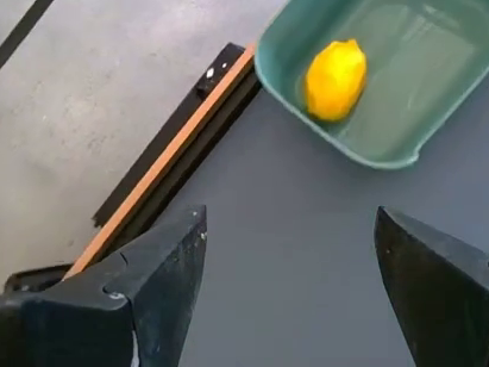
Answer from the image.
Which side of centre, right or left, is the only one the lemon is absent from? Left.
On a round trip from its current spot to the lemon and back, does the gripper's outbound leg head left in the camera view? No.
